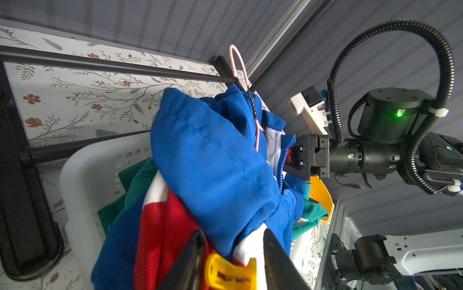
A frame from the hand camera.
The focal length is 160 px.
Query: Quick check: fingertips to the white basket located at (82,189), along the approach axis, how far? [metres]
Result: ~0.055 metres
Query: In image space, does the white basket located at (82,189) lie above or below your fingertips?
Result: above
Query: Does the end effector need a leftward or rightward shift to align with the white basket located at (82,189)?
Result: left
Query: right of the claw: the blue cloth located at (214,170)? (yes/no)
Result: no
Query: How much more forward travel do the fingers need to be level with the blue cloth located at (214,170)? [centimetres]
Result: ~3.8 centimetres
